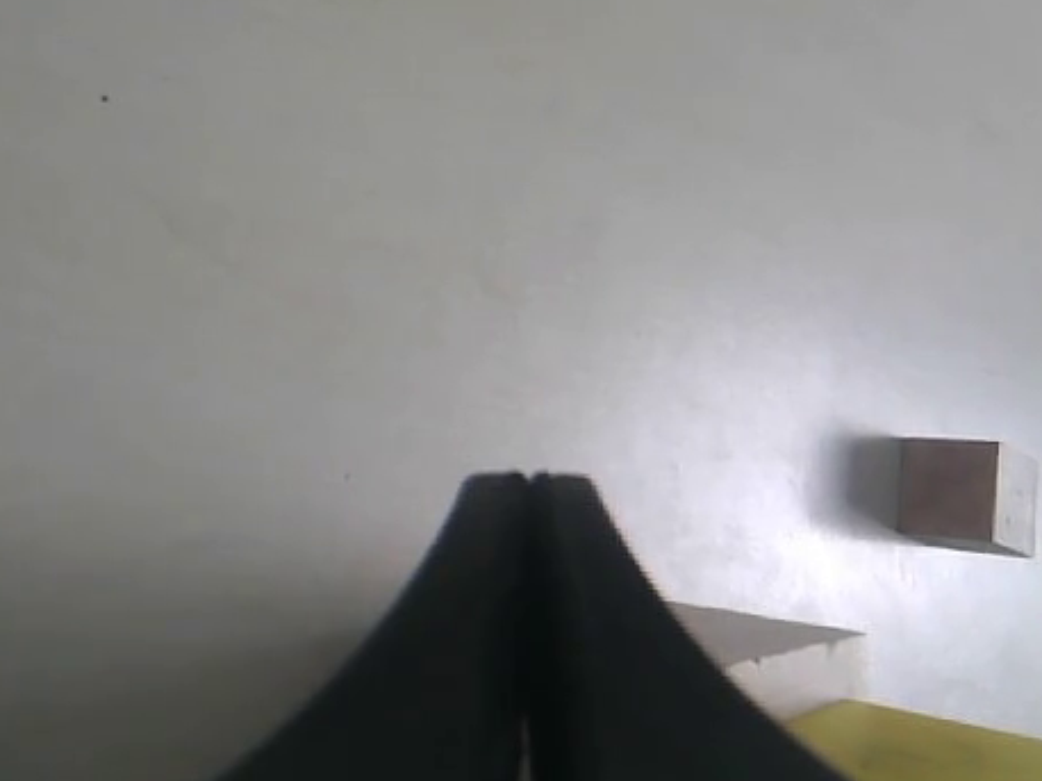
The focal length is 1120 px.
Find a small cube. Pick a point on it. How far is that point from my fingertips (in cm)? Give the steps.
Where the fingertips would meet: at (541, 557), depth ≈ 12.0 cm
Small cube: at (968, 490), depth ≈ 44.0 cm
Forward = object depth - fingertip depth = 44.0 - 12.0 = 32.0 cm
Right of the fingertips ≈ 17.1 cm
Down from the fingertips ≈ 5.9 cm
Straight-line distance = √(forward² + right² + down²) = √(32.0² + 17.1² + 5.9²) = 36.8 cm
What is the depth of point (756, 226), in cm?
39.7
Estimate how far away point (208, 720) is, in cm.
22.7
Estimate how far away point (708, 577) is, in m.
0.357
